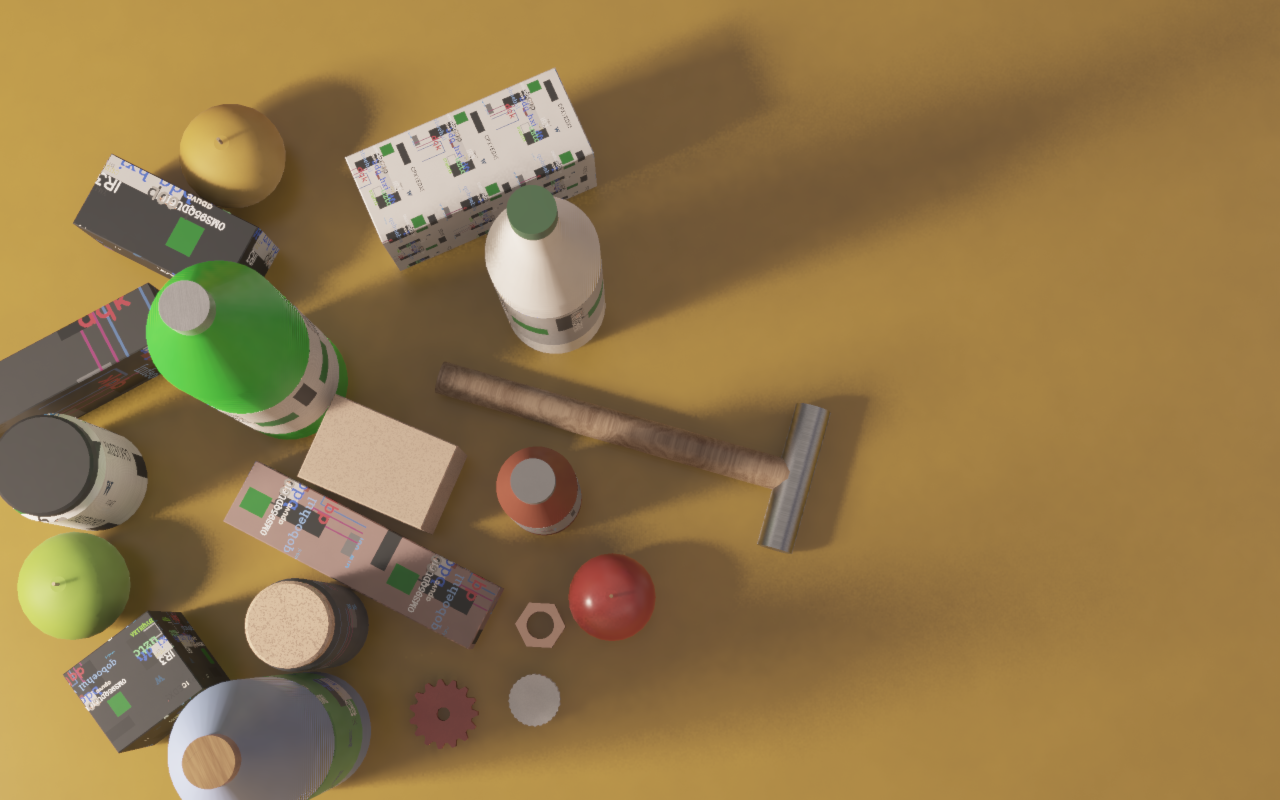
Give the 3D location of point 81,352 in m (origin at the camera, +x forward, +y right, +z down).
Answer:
(1.236, -0.398, -0.034)

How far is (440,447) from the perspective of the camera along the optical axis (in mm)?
1242

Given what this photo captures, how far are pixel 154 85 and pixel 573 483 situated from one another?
1.554ft

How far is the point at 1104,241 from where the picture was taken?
4.380ft

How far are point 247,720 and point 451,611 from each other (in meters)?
0.258

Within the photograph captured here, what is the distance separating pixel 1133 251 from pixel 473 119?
1.686 ft

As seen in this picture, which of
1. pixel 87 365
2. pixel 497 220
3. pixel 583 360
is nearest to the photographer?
pixel 497 220

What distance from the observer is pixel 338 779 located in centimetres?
120.8

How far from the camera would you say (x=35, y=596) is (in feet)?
4.036

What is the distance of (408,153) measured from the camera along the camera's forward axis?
4.089 ft

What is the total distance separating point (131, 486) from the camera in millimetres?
1265

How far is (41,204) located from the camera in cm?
133.8

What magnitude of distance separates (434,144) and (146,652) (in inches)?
16.15

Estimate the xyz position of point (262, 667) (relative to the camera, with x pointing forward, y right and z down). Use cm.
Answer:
(129.1, -28.1, 19.9)

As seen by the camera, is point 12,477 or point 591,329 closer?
point 12,477

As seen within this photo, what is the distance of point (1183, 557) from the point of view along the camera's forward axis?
130.3cm
